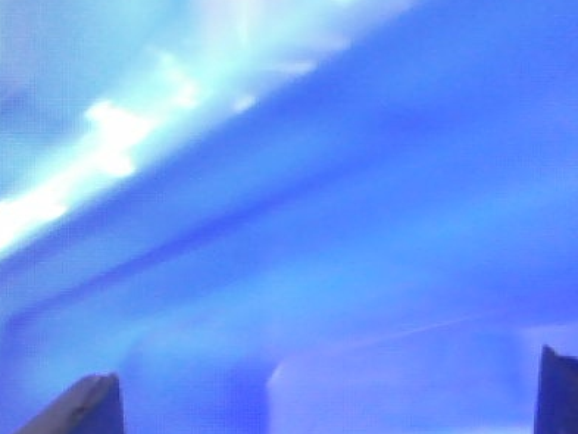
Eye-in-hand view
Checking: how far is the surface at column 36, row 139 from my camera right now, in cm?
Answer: 37.0cm.
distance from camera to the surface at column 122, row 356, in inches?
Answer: 11.8in.
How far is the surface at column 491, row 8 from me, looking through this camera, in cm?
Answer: 11.4cm.
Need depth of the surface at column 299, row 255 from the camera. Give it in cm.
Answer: 22.8cm.
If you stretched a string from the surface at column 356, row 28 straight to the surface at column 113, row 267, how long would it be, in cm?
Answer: 14.7cm.
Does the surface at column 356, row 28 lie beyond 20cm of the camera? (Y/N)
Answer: N.
